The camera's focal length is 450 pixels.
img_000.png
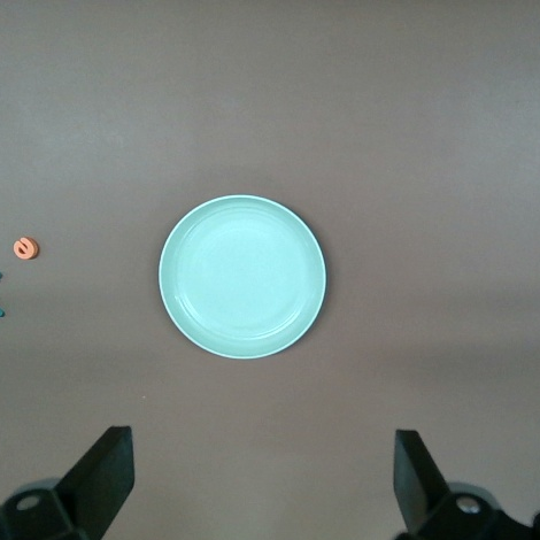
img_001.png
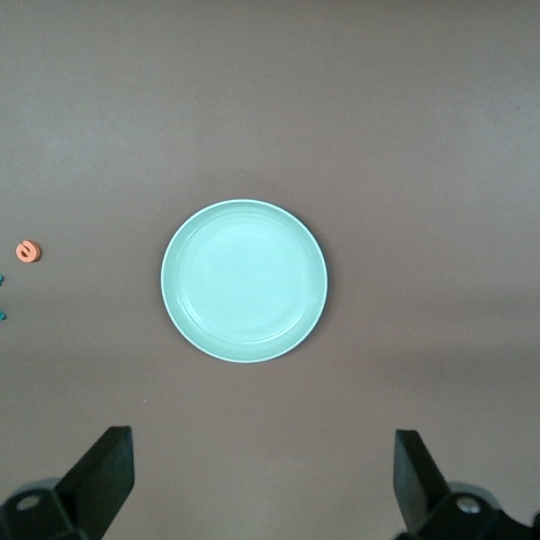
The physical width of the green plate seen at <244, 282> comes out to 0.200 metres.
